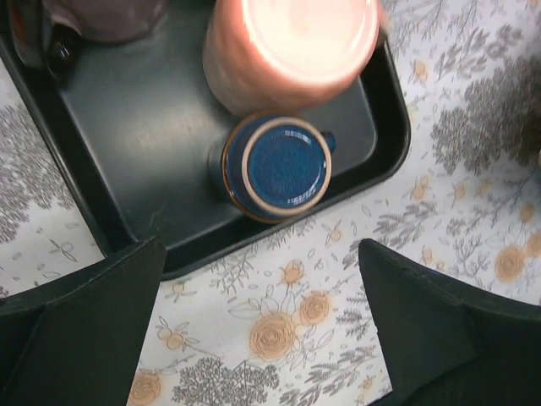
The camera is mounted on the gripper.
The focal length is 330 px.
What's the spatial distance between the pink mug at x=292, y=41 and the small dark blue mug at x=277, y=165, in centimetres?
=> 5.9
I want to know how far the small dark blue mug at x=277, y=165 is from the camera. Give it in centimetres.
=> 17.3
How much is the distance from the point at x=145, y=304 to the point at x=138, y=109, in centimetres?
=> 14.5
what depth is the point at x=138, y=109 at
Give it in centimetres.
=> 22.3
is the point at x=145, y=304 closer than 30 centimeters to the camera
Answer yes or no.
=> Yes
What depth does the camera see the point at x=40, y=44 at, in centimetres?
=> 16.1
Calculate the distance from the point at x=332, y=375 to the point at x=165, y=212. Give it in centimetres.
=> 20.4
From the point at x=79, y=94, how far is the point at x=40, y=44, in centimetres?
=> 5.2
